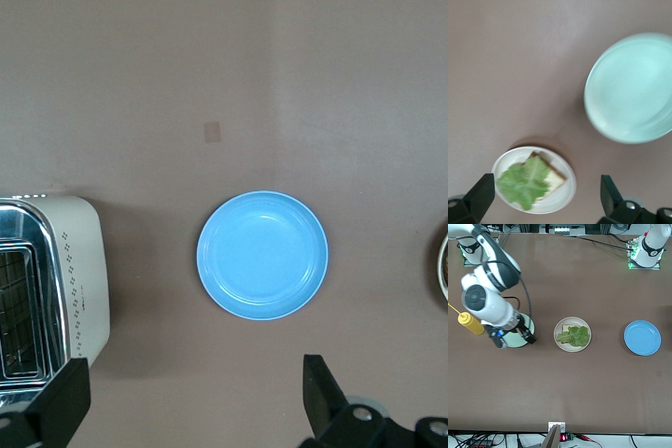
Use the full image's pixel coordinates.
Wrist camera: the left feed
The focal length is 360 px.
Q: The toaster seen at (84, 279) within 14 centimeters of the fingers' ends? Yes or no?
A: no
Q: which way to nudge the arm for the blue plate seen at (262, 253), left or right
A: right
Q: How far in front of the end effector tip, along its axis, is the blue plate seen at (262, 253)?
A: about 0.397 meters
